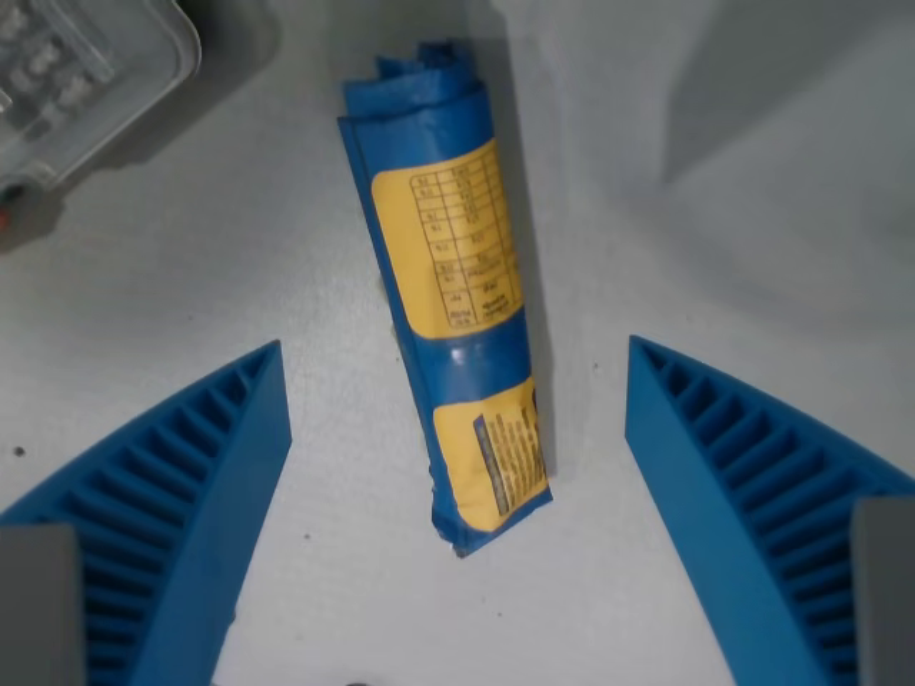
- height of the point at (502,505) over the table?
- 27 mm
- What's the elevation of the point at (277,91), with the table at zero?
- 0 mm
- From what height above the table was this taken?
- 245 mm
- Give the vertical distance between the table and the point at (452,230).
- 28 mm
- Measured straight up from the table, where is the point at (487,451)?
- 27 mm
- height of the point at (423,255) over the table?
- 26 mm
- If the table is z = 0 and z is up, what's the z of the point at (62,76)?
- 20 mm
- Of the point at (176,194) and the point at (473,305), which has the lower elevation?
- the point at (176,194)
